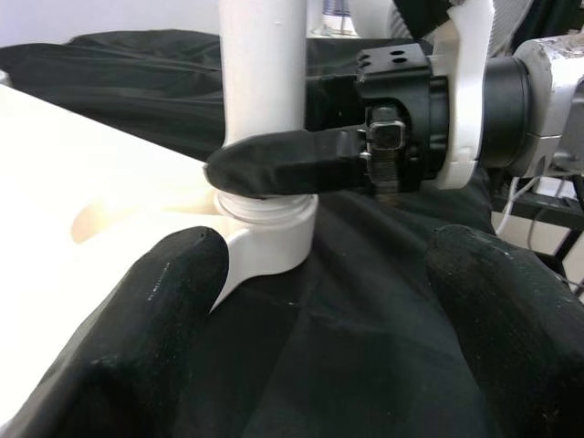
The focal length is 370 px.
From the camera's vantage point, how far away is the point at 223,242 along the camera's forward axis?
0.101m

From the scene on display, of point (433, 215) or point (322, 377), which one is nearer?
point (322, 377)

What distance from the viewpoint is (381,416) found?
15.4 centimetres

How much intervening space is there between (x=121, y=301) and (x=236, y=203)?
0.116 m

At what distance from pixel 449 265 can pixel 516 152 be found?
0.086 metres

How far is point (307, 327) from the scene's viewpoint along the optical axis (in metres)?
0.191

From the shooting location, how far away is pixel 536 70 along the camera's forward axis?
0.134m

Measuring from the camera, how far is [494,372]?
0.231ft

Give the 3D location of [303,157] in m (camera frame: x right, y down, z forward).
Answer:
(0.003, -0.024, 0.142)

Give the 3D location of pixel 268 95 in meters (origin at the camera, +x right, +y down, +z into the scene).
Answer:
(-0.012, -0.053, 0.157)

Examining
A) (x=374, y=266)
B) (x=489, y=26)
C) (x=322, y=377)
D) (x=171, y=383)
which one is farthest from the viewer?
(x=374, y=266)

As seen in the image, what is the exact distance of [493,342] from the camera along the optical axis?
0.070 metres

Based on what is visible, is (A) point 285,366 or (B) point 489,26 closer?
(B) point 489,26

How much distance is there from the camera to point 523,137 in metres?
0.141

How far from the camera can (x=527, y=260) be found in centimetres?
7.1

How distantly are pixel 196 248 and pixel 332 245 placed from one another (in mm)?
163

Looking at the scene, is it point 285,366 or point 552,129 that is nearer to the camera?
point 552,129

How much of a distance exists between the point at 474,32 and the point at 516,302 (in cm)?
10.1

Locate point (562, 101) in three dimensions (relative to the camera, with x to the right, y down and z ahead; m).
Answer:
(0.094, -0.041, 0.130)

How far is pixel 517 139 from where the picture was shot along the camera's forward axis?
14.1 cm

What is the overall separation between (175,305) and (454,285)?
61mm

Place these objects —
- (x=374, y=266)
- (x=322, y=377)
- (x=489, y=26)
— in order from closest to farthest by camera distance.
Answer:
(x=489, y=26) → (x=322, y=377) → (x=374, y=266)

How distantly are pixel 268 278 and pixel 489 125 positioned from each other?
13.8cm
